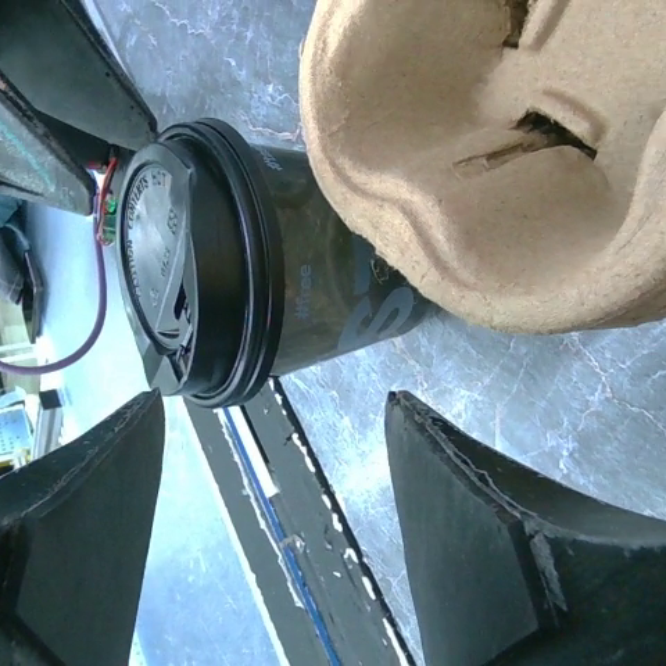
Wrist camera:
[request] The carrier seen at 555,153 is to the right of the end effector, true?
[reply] Yes
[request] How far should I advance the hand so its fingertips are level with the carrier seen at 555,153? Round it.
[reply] 0.04 m
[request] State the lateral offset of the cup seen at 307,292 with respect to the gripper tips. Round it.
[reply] Right by 0.01 m
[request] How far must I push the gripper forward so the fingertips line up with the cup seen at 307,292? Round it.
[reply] 0.04 m
